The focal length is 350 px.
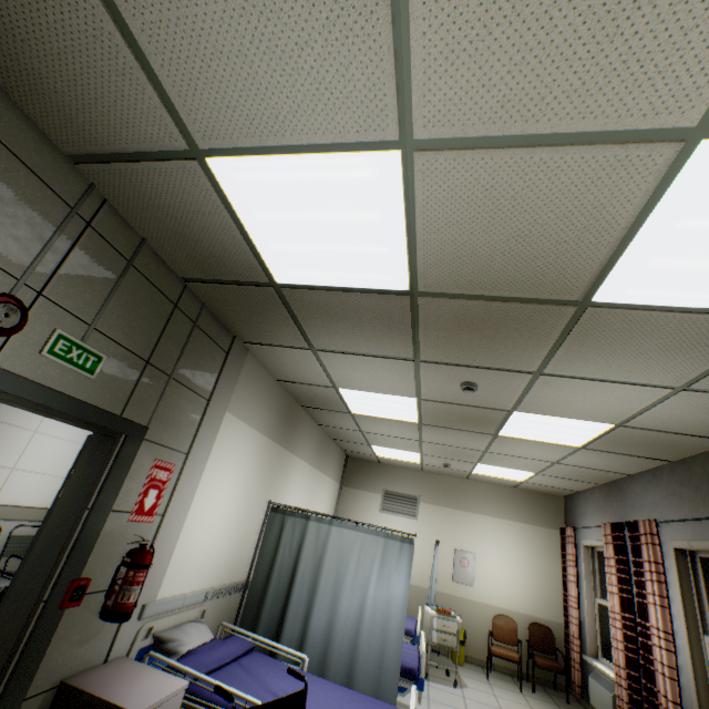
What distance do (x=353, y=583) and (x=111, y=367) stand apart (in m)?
3.33

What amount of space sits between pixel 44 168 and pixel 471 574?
849cm

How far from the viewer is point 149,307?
2498mm

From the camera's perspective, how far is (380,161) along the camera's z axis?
1540 millimetres

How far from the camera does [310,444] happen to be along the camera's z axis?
6031 millimetres

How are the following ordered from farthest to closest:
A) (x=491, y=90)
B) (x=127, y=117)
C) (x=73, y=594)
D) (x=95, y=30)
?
(x=73, y=594) → (x=127, y=117) → (x=95, y=30) → (x=491, y=90)

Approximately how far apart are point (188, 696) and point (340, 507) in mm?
6090

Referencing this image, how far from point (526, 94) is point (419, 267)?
0.98 m

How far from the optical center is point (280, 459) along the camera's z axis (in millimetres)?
4914

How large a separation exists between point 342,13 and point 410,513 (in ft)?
27.5

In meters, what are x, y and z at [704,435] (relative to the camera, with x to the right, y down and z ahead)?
(3.37, 0.79, 3.42)

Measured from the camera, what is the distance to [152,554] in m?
2.53

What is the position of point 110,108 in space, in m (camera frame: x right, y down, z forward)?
(-1.09, -1.10, 1.58)

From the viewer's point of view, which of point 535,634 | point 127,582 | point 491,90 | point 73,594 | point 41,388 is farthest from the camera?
point 535,634

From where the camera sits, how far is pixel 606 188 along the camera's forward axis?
1446 millimetres

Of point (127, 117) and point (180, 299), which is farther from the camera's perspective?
point (180, 299)

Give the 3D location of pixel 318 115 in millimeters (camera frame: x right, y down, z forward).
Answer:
(-144, -956, 1420)

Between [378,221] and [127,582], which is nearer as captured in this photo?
[378,221]

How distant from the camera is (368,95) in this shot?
1.32 m

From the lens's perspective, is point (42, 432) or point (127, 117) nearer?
point (127, 117)

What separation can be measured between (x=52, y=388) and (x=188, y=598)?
239 centimetres

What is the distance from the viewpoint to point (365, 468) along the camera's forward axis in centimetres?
861

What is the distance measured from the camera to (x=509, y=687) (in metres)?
5.84
